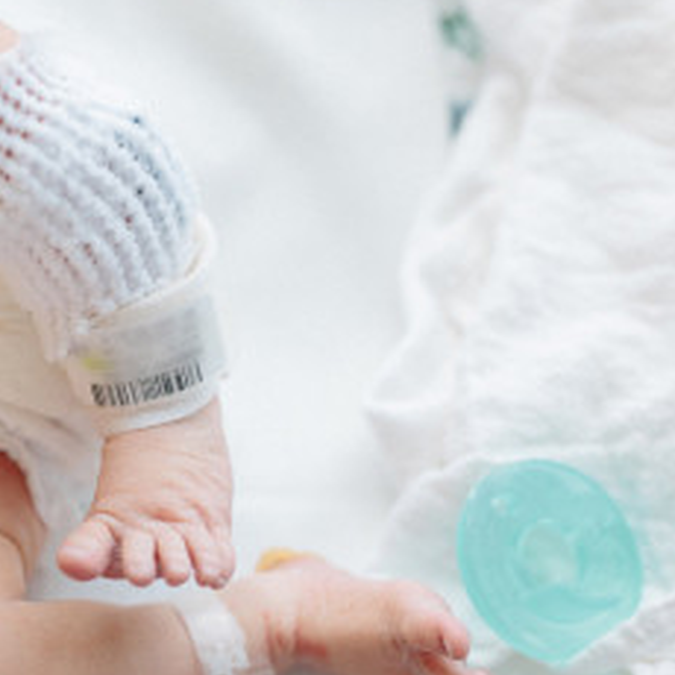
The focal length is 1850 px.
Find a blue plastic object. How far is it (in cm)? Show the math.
Location: (547, 559)
Edges: (497, 468), (591, 641)
Span in pixels = √((591 − 497)² + (641 − 468)²) = 197 px
Physical span ≈ 5.1 cm
Distance = focal length × physical span / span in pixels = 1850 × 5.1 / 197 = 47.9 cm
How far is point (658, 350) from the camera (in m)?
0.500
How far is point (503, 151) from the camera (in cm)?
56.4
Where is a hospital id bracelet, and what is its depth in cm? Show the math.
Location: (154, 353)
Edges: (95, 421), (212, 233)
Span in pixels = √((212 − 95)² + (421 − 233)²) = 221 px
Physical span ≈ 5.5 cm
Distance = focal length × physical span / span in pixels = 1850 × 5.5 / 221 = 46.0 cm
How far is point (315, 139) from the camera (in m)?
0.576
